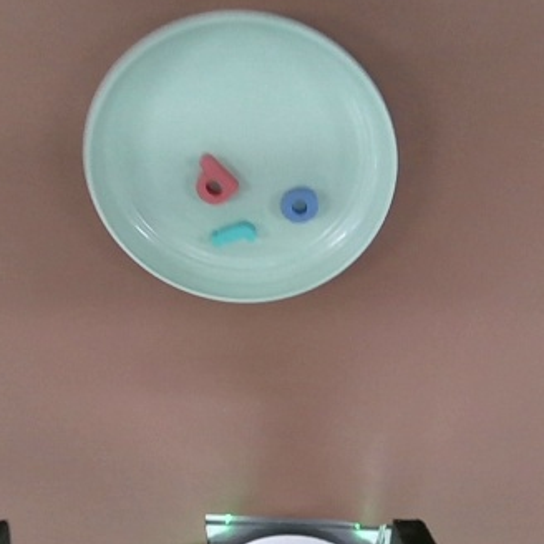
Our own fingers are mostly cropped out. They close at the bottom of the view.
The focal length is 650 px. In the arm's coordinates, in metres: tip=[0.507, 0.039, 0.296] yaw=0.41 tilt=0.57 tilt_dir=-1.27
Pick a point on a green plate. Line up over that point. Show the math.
Green plate: at (256, 92)
Spot straight below the gripper: (256, 98)
Gap right in the picture ≈ 0.000 m
Gap up in the picture ≈ 0.004 m
Picture right, in the arm's axes = (cos(yaw), sin(yaw)) = (cos(0.41), sin(0.41)) = (0.917, 0.399)
Picture up, in the arm's axes = (-sin(yaw), cos(yaw)) = (-0.399, 0.917)
Move = gap right × picture right + gap up × picture up = 0.000 × (0.917, 0.399) + 0.004 × (-0.399, 0.917) = (-0.002, 0.004) m
Target = tip + move = (0.507, 0.039) + (-0.002, 0.004) = (0.505, 0.043) m
Distance to move = √((-0.002)² + 0.004²) = 0.004 m
Lined up before the move (within 0.02 m)? 0.004 < 0.02, so yes
